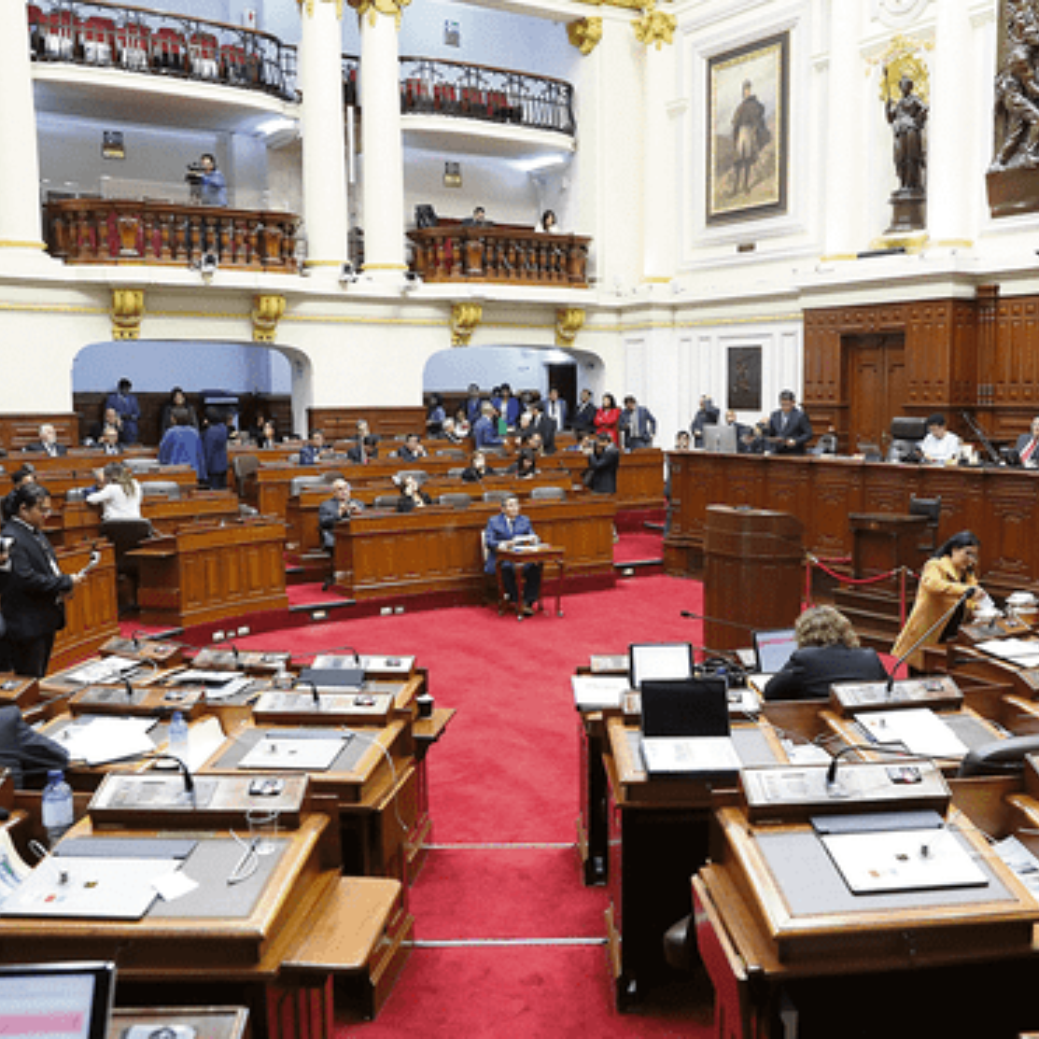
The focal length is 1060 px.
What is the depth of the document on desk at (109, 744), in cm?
372.9
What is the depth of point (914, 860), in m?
2.432
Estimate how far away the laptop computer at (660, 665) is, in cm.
439.1
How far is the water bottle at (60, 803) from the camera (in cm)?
301.0
